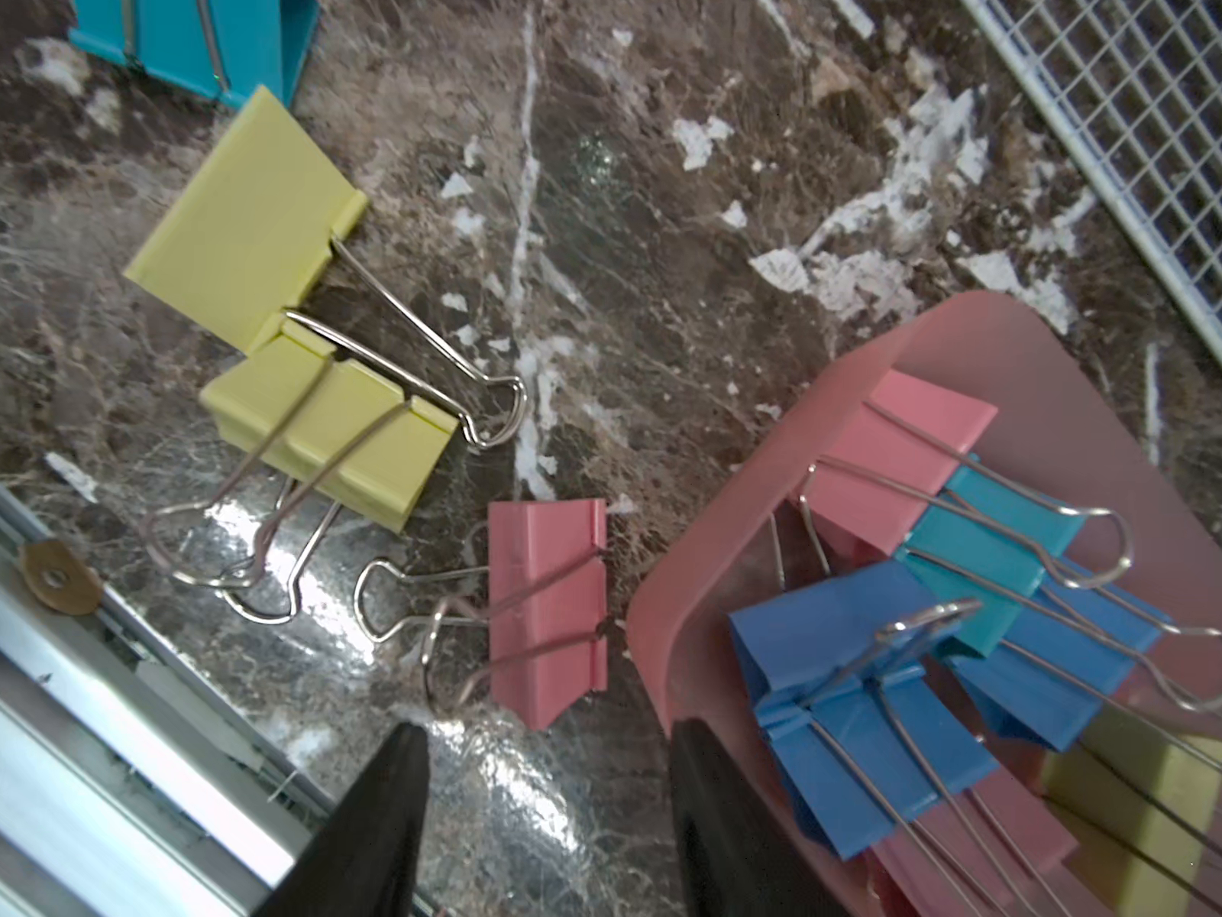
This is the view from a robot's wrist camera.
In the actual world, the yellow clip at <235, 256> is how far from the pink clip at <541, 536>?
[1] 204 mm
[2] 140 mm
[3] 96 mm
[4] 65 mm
3

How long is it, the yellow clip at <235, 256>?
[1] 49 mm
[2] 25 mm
1

